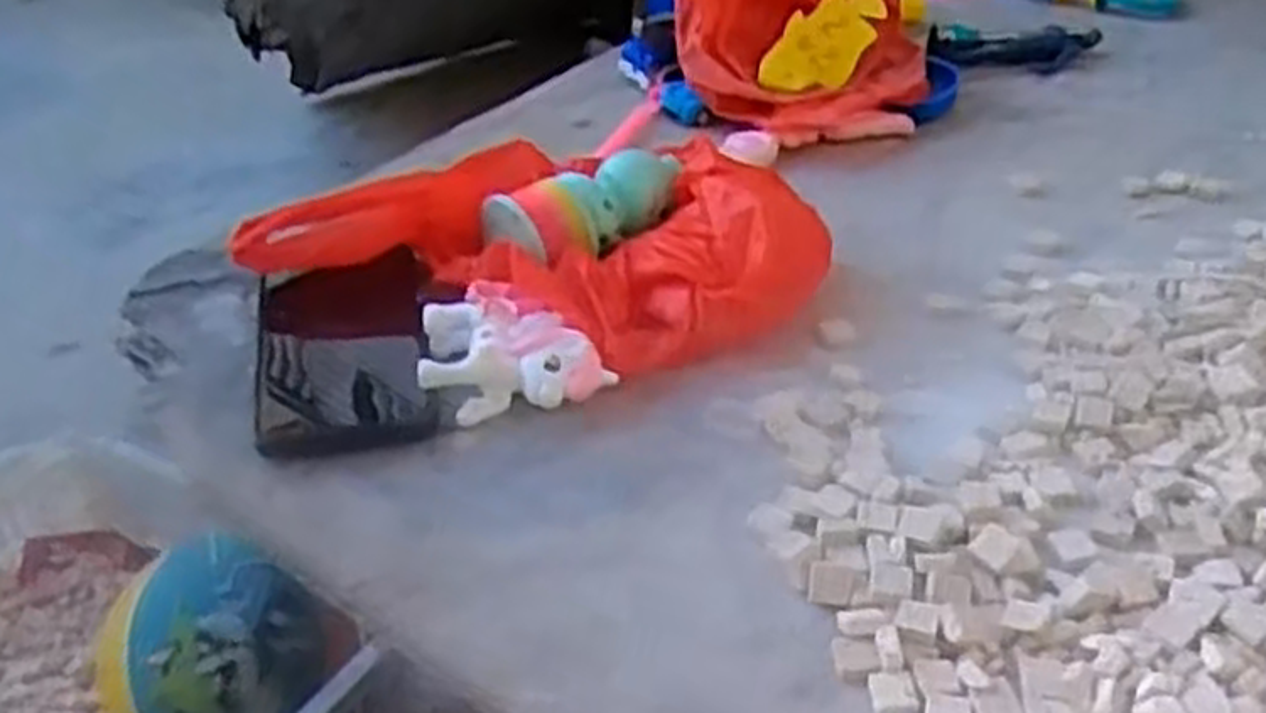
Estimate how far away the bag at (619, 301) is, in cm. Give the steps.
Edges: (230, 256), (833, 245)
Physical size ≈ 30.4 cm
Size in pixels = sqrt((833 - 230)^2 + (256 - 245)^2) = 603 px
Focal length ≈ 1270 px
Depth = focal length * physical size / size in pixels = 1270 * 30.4 / 603 = 64.0 cm
